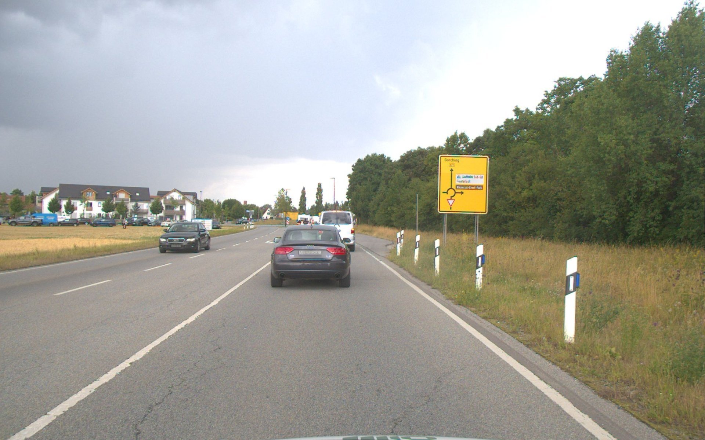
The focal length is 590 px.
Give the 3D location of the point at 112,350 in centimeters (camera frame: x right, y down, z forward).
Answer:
(-289, 150, 696)

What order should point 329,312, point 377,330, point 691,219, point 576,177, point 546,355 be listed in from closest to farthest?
point 546,355 → point 377,330 → point 329,312 → point 691,219 → point 576,177

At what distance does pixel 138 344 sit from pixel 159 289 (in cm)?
625

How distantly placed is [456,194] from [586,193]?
7.25 m

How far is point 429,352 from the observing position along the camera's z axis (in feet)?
22.4

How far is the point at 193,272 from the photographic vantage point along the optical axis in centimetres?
1752

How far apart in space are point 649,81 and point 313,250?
18.1 meters

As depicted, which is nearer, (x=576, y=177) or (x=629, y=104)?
(x=629, y=104)

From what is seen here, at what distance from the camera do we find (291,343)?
7349 millimetres

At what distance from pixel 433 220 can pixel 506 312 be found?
52.6m

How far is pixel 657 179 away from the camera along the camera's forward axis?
78.2 feet

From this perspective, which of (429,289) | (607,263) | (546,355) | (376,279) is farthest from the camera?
(607,263)

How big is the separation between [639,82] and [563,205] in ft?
32.2

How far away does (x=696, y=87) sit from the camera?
77.3 ft

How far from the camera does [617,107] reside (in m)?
24.0

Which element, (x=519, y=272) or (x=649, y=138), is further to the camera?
(x=649, y=138)

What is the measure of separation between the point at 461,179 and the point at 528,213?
6.55m

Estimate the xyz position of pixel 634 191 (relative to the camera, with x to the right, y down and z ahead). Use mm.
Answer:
(13451, -1149, 28851)

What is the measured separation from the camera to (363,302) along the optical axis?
11.1 metres

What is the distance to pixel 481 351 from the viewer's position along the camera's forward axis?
6849mm

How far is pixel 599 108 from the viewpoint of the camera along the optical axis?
24448 millimetres

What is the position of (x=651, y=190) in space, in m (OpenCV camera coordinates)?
(12.56, -1.05, 25.39)
